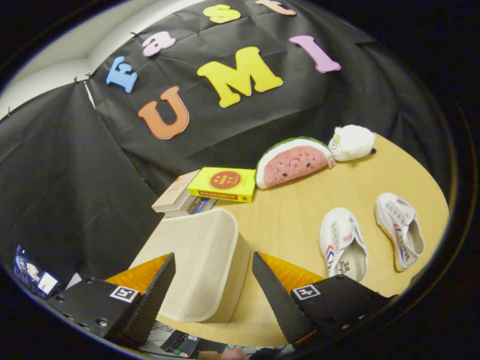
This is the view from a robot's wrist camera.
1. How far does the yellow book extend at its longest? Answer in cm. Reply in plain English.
around 26.9 centimetres
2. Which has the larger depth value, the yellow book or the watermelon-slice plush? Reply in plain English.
The yellow book is farther.
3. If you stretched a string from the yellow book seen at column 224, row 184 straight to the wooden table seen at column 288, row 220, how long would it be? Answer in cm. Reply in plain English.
30.4 centimetres
